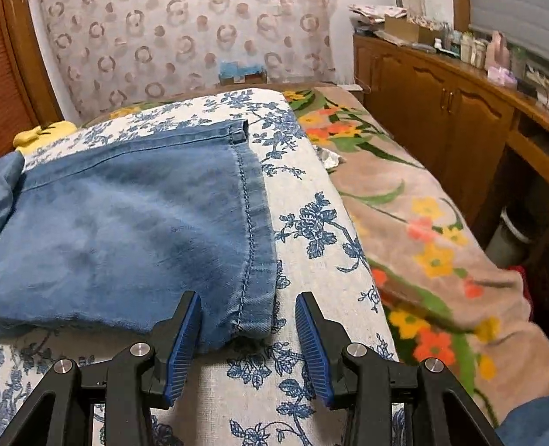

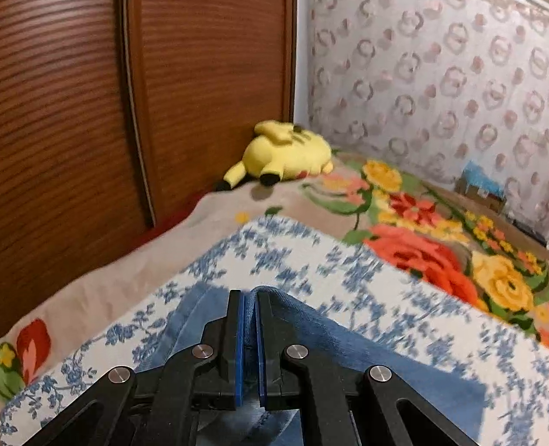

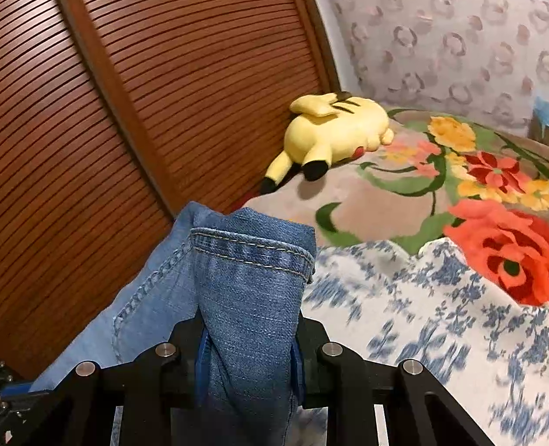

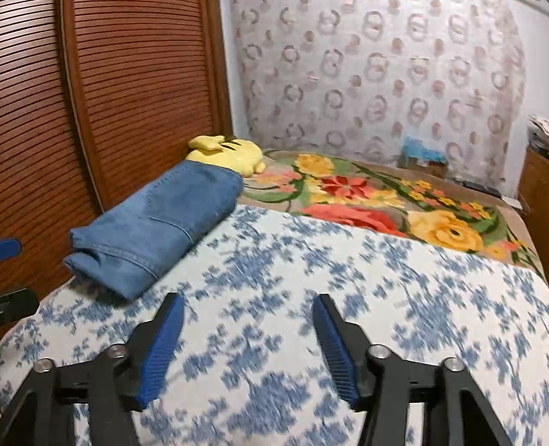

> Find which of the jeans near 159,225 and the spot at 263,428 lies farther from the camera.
The jeans near 159,225.
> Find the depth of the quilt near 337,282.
319 mm.
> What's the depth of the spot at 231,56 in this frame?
1842 mm.
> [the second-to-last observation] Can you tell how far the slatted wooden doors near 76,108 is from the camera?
401 mm.
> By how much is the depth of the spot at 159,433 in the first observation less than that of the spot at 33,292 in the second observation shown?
421 mm.
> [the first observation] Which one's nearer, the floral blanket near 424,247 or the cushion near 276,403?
The cushion.
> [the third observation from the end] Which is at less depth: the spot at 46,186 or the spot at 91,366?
The spot at 91,366.
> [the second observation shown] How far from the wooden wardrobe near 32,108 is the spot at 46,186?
192 mm.
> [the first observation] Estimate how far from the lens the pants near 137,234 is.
143 mm.
